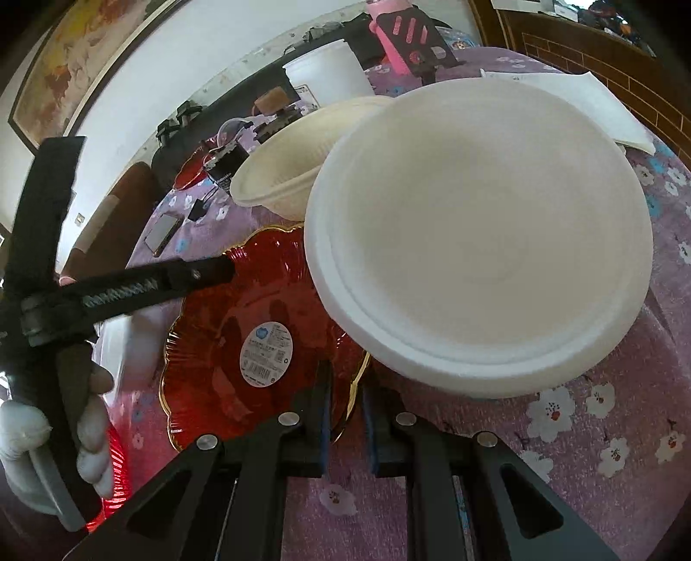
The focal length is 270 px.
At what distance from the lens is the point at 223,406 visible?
151 mm

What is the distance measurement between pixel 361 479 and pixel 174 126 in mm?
1803

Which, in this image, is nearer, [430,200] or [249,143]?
[430,200]

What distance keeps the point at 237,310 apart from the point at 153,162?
1.670 meters

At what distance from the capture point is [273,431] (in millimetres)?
70

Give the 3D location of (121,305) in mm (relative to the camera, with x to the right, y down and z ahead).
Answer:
(-93, 3, 84)

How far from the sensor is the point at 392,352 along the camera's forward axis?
0.083m

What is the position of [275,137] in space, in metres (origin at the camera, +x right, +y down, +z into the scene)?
(-0.063, -0.155, 0.216)

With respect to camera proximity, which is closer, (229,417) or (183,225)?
(229,417)

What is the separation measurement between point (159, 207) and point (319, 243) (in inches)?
24.64

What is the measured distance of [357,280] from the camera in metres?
0.105

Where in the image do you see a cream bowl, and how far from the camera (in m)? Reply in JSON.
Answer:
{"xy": [294, 164], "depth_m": 0.227}

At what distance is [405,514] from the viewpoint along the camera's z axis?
0.085 m

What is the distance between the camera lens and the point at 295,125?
213 mm

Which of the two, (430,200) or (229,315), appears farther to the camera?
(229,315)

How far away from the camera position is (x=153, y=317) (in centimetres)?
19.7

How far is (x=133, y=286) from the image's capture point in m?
0.088

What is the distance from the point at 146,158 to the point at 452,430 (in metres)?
2.087
